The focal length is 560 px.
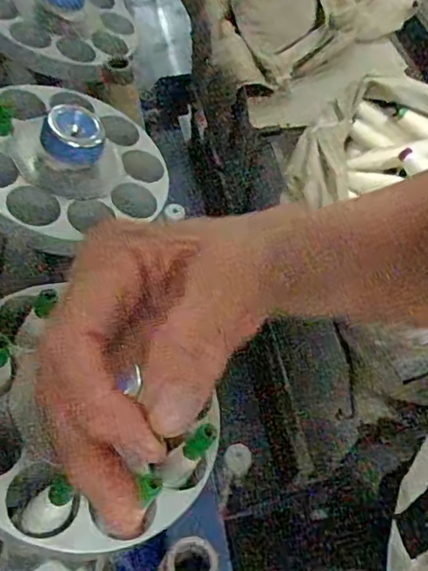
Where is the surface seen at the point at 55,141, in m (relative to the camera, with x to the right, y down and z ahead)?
(-0.177, -0.160, 0.619)

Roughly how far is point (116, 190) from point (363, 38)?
902 millimetres

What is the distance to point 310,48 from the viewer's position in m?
1.19

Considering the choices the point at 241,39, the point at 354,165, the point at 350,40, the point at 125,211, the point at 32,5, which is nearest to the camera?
the point at 125,211

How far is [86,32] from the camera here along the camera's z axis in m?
0.82

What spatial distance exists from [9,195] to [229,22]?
28.62 inches

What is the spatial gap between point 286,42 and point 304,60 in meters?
0.06

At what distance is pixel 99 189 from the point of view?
0.65m

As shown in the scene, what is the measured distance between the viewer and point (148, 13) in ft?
6.97

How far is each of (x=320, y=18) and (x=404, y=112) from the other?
1.343 feet

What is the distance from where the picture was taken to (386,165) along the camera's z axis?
94.4 cm

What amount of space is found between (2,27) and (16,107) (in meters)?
0.17

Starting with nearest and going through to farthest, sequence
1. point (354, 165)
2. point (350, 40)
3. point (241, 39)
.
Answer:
point (354, 165) < point (241, 39) < point (350, 40)

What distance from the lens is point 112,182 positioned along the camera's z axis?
65.3 cm

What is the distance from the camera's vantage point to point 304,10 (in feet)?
3.83

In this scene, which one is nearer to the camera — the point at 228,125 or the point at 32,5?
the point at 32,5

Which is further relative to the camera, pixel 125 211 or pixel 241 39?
pixel 241 39

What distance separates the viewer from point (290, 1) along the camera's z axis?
1117 millimetres

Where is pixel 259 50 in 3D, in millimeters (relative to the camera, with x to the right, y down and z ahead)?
(93, -483, 1153)

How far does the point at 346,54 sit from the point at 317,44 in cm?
9.1

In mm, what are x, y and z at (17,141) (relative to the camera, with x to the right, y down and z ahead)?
(-219, -161, 616)

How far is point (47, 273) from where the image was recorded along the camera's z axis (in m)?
0.66

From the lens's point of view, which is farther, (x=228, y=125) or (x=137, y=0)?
(x=137, y=0)
